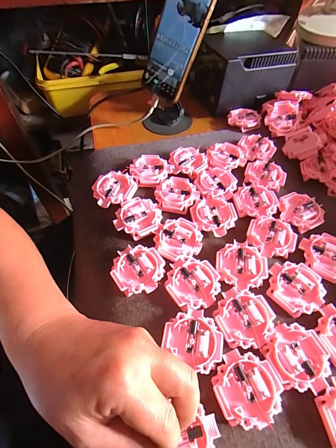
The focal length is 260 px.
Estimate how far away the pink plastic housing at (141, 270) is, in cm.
26.8
